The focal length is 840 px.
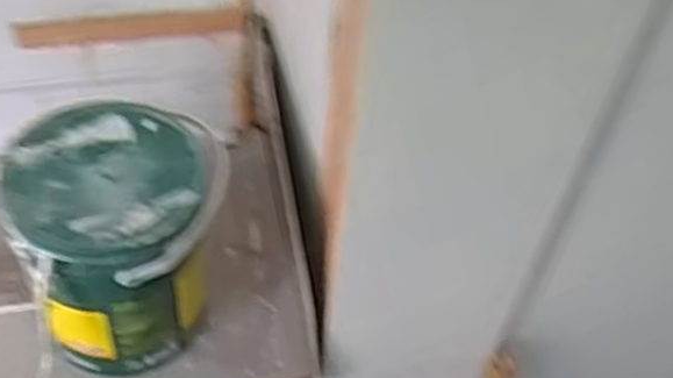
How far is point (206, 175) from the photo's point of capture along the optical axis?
729mm

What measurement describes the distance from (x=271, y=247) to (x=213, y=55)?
22.4 cm

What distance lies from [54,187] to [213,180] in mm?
132

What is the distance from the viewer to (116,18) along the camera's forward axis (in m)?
0.865

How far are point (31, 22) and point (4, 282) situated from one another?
0.273m

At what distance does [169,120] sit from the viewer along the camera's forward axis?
75.8 cm

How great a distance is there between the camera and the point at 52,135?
0.739 metres

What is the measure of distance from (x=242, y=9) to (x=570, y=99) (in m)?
0.423

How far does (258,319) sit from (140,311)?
0.154 meters

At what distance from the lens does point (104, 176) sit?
28.05 inches

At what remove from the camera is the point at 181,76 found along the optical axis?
0.937 meters

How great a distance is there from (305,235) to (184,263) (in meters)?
0.111

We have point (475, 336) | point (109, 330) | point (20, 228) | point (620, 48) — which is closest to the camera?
point (620, 48)

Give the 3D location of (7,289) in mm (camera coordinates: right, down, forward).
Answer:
(-347, 105, 887)

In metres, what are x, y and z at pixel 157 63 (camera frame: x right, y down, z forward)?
(-0.195, -0.137, 0.915)

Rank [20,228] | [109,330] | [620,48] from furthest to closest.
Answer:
[109,330], [20,228], [620,48]

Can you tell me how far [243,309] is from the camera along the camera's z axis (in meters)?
0.873

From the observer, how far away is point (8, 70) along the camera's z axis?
0.894 metres

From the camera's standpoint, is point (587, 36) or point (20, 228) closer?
point (587, 36)

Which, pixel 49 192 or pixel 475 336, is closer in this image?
pixel 49 192

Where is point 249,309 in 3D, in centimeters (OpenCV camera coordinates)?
(-9.0, 12.5, 87.4)

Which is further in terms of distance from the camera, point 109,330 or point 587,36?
point 109,330

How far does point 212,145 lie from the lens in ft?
2.467
